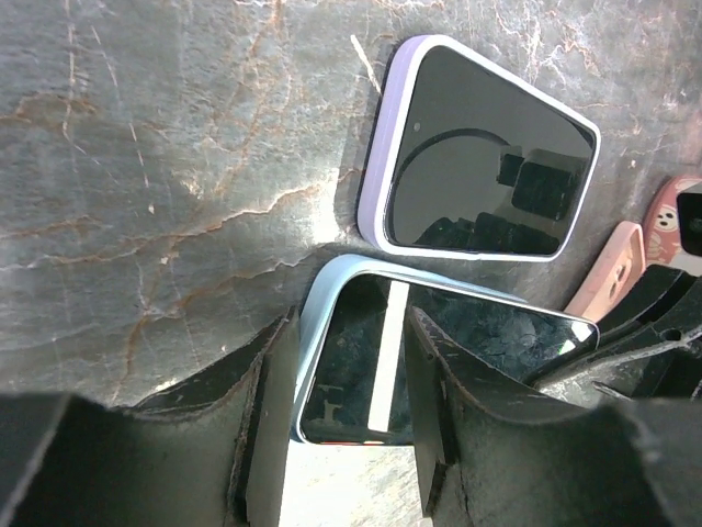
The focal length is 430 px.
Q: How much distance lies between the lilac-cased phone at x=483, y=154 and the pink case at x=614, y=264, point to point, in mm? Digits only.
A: 190
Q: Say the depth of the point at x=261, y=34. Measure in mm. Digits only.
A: 116
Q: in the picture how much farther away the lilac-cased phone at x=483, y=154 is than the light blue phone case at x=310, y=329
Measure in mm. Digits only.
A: 24
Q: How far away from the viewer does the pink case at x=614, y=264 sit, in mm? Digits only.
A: 302
